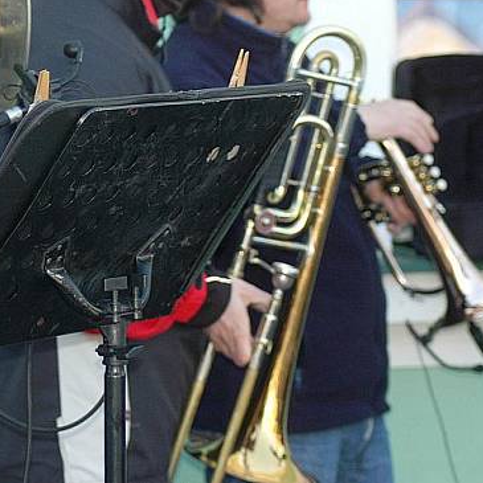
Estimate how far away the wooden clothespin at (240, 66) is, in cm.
440.6
